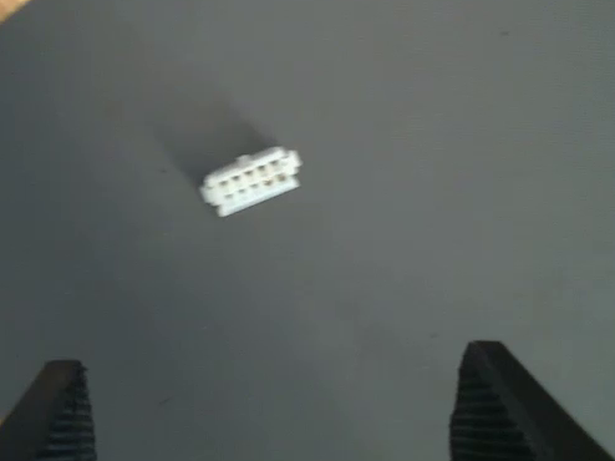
Physically, the white terminal is about 0.032 metres in length.
The real-world width of the white terminal is close to 0.016 metres.
